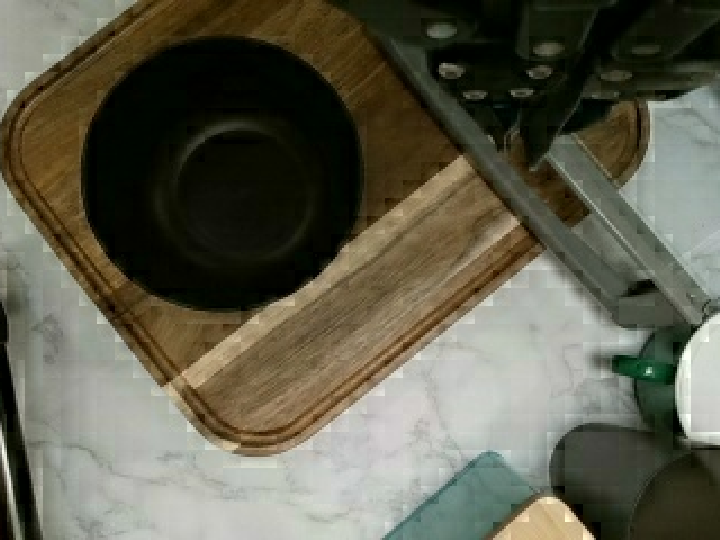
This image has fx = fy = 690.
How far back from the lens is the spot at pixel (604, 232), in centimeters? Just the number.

48.4

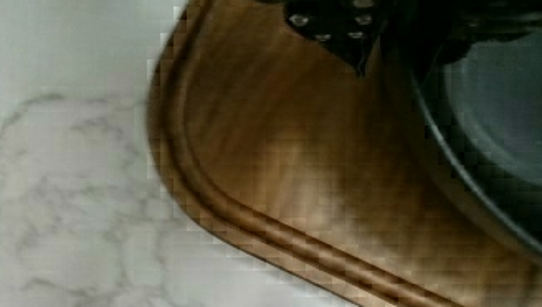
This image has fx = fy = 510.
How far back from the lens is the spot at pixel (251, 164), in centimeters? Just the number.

19.8

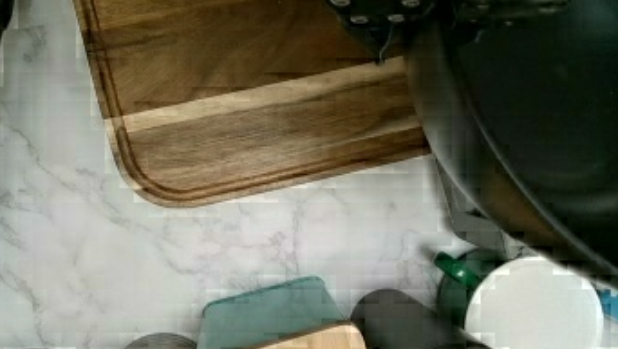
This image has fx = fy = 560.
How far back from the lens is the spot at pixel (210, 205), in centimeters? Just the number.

48.8

